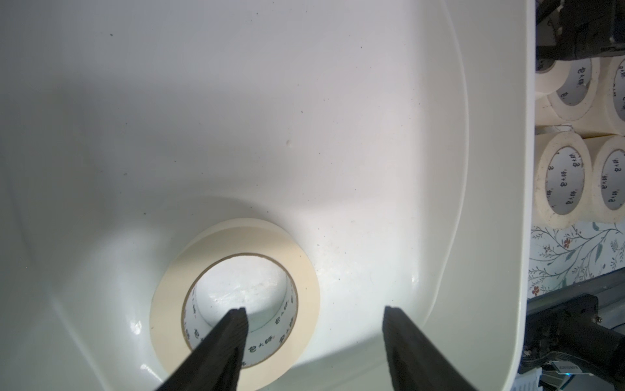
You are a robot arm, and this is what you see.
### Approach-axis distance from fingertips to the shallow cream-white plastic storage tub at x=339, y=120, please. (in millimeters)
Around 152 mm forward.

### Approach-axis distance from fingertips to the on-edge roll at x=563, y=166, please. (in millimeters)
Around 215 mm forward.

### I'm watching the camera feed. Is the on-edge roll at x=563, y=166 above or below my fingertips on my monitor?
In the image, the on-edge roll at x=563, y=166 is above the fingertips.

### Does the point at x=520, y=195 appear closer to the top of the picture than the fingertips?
Yes.

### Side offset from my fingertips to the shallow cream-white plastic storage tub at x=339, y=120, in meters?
Best guess: 0.026 m right.

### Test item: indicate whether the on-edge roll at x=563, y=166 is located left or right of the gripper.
My answer: right.

